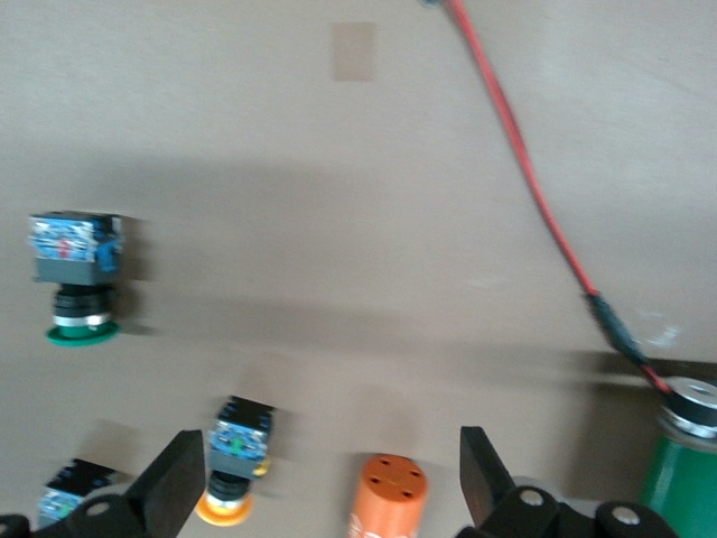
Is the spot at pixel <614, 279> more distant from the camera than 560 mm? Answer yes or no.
No

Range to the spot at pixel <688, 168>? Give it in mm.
246 mm

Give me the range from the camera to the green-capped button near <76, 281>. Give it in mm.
251 mm

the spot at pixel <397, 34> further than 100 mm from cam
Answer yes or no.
Yes

